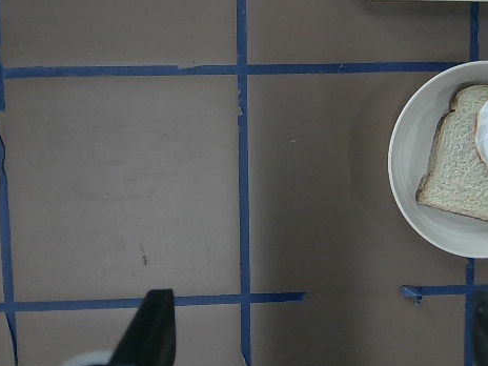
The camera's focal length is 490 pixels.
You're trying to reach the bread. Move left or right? right
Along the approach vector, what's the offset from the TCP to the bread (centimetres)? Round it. about 33 centimetres
